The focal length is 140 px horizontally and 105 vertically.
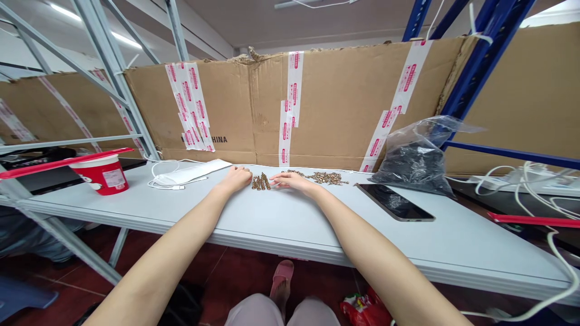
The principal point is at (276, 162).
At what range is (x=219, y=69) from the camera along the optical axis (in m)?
0.474

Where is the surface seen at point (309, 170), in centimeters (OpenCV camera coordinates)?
(12.6, 4.2, 53.7)

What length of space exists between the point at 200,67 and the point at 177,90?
0.142m

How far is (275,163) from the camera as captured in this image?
1.994 ft

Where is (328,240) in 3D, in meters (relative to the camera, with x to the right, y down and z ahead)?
(0.090, 0.176, 0.243)

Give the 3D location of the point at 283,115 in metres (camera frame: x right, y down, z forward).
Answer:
(0.027, -0.223, 0.508)

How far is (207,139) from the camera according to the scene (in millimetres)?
614

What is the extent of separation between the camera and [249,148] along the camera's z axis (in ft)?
1.979

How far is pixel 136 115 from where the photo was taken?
23.46 inches

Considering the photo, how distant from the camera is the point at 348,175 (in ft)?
1.656

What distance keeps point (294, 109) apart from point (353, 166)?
1.180 ft

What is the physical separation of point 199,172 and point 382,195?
650mm

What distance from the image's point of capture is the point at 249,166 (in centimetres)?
61.0

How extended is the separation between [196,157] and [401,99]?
82.7 cm

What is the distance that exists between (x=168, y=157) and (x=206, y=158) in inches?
8.59

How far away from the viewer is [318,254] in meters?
0.236

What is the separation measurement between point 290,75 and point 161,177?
1.993 ft

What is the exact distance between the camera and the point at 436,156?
374mm
